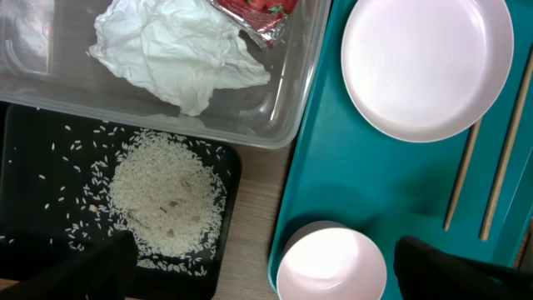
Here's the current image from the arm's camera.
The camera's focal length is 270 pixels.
**right shift needed to reach the black tray seen at (32, 225)? Write 1 for yes and 0 for no.**
0

**Quick one: lateral offset from the jaws to the red wrapper seen at (260, 15)? Tell me briefly.**
Just about 0.007 m to the left.

**How far sideways must you move the gripper to be aligned with the teal tray seen at (371, 182)? Tell me briefly.**
0.124 m to the right.

**If the gripper moves 0.12 m in the direction it points, is it still short of the teal tray seen at (371, 182), or not? Write 1 for yes and 0 for no.**
1

**How far does the black tray seen at (32, 225) lie from the point of view of this shot? Answer in a sentence.**
It's roughly 0.308 m from the lens.

**Determine if the end effector, advanced 0.1 m along its pointing direction, would still be short of the red wrapper seen at (260, 15). Write 1 for yes and 0 for no.**
1

